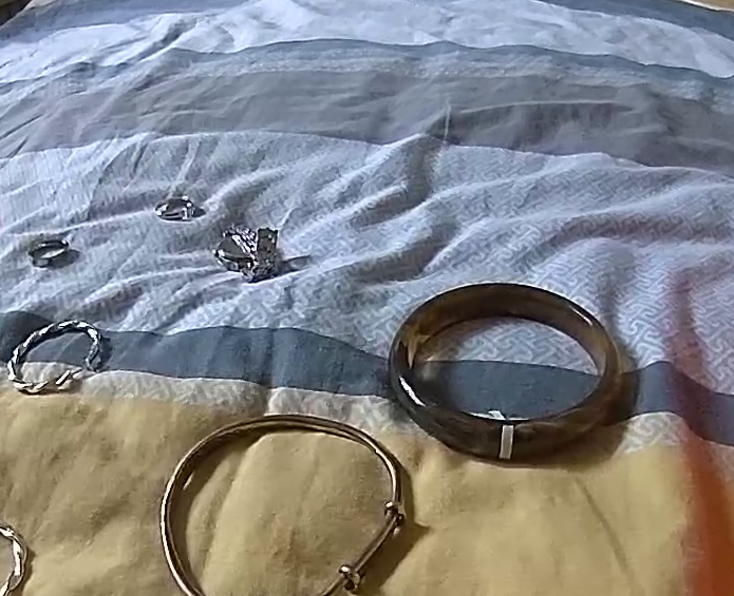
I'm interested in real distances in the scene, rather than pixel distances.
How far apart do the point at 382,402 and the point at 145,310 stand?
0.11 m

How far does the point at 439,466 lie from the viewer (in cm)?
17.7

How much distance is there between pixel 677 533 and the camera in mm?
145

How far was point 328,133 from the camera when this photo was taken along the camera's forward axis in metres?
0.38

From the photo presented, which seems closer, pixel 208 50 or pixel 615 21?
pixel 208 50

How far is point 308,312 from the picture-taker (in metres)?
0.23

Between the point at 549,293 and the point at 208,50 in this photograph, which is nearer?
the point at 549,293

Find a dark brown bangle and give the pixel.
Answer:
[506,371]

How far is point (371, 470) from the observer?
17.7 cm

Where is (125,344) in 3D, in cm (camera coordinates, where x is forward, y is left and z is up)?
(23.1, 9.0, -1.5)

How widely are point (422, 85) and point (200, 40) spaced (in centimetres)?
32.9

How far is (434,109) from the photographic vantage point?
1.349 ft

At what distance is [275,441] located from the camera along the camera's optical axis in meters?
0.19

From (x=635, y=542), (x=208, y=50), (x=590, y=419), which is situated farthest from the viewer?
(x=208, y=50)

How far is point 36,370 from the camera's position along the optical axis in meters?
0.22

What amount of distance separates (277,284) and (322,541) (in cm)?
11.7

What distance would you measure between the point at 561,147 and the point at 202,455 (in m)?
0.27

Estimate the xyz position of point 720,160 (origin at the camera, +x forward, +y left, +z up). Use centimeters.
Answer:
(34.4, -20.7, 9.3)

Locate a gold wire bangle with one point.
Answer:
(283, 521)
